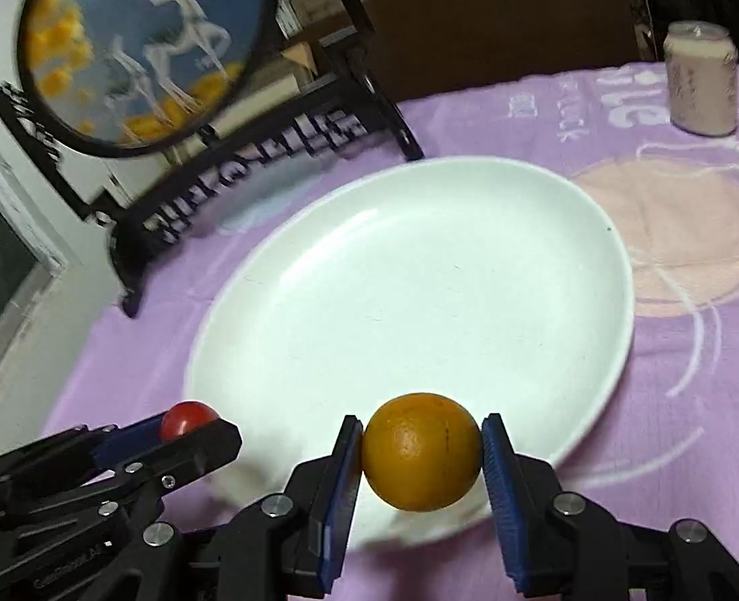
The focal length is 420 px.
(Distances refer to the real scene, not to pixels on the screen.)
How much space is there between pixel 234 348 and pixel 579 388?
212 millimetres

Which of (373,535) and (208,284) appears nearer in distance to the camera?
(373,535)

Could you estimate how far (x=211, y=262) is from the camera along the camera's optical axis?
0.431 metres

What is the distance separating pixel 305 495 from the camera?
0.085 metres

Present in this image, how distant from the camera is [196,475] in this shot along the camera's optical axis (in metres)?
0.136

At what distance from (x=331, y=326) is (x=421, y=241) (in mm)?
81

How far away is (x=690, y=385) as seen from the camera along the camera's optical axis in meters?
0.137

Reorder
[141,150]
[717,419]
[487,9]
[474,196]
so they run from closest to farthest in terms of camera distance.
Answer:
[717,419] < [474,196] < [141,150] < [487,9]

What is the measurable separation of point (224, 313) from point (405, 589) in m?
0.210

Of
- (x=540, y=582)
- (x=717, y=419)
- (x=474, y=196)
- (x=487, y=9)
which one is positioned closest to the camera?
(x=540, y=582)

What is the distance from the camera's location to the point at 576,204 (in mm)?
200

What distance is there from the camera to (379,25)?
0.909 metres

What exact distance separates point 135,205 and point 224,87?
0.184 m

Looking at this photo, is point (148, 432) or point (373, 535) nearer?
point (373, 535)

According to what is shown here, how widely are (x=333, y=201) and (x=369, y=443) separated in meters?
0.230

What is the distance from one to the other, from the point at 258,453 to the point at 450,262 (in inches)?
6.21

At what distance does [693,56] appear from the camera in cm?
19.9

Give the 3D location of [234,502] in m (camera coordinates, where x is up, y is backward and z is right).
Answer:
(-0.091, -0.168, -0.065)

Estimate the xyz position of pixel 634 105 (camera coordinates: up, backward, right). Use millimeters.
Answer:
(192, -305, 244)

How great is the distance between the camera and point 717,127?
0.735ft

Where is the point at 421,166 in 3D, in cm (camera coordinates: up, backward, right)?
(9.7, -28.9, 3.5)

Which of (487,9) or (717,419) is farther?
(487,9)

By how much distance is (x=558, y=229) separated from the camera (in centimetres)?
21.0
